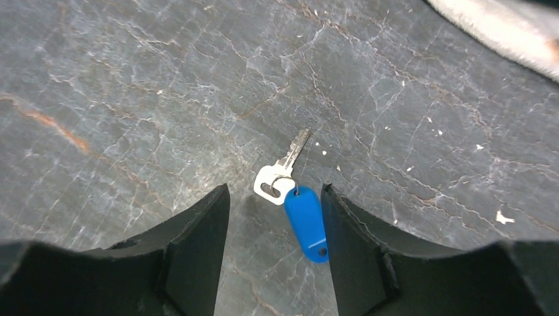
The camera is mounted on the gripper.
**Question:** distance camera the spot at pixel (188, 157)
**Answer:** 0.191 metres

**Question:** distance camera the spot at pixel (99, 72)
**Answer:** 0.203 metres

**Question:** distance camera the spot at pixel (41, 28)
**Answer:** 0.211 metres

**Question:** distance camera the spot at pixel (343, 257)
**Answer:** 0.099 metres

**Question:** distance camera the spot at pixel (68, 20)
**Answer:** 0.211 metres

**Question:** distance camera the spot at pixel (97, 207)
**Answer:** 0.189 metres

